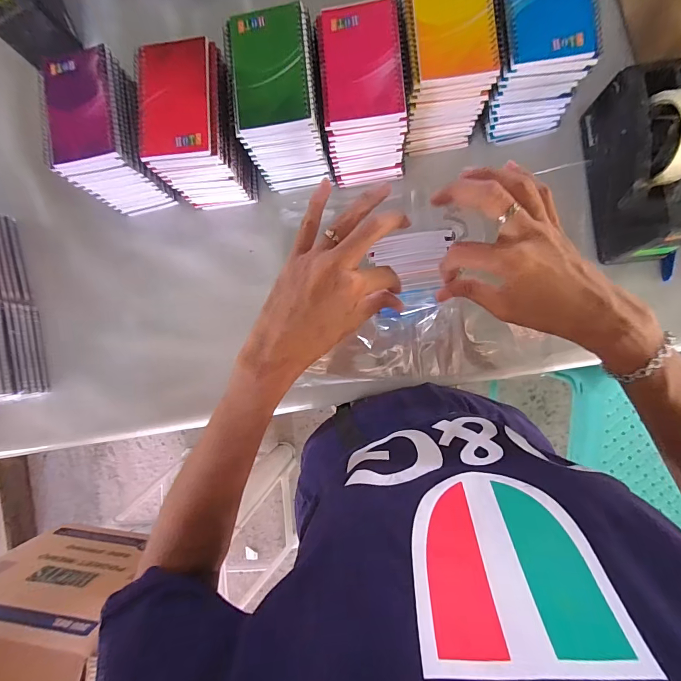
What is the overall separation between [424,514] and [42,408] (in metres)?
0.581

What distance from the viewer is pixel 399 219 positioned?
28.6cm

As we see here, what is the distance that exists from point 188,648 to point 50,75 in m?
0.577

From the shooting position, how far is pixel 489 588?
0.197 meters

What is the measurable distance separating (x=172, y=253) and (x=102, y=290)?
11.5 centimetres

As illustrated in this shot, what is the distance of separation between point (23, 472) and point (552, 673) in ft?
5.362

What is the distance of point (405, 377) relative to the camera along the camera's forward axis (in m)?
0.515

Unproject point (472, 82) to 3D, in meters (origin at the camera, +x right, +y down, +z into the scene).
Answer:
(0.141, -0.275, 0.400)

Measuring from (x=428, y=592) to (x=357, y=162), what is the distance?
0.459 metres

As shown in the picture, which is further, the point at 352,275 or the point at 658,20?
the point at 658,20

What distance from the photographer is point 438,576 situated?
204 mm

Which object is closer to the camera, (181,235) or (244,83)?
(244,83)

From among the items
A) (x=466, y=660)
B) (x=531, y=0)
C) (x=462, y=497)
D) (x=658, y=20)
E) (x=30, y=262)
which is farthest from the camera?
(x=30, y=262)

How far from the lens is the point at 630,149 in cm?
41.4

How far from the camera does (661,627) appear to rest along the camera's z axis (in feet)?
0.545

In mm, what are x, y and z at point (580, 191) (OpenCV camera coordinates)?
(316, -197, 494)

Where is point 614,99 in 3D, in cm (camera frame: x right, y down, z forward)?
(30.7, -27.0, 41.9)

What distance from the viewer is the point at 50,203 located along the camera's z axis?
0.536 meters

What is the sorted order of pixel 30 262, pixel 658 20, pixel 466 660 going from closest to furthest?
1. pixel 466 660
2. pixel 658 20
3. pixel 30 262

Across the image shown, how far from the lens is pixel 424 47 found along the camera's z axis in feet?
1.280

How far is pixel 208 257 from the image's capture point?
53.7 cm

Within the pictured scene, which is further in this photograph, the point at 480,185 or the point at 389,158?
the point at 389,158

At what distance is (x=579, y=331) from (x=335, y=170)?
1.160ft
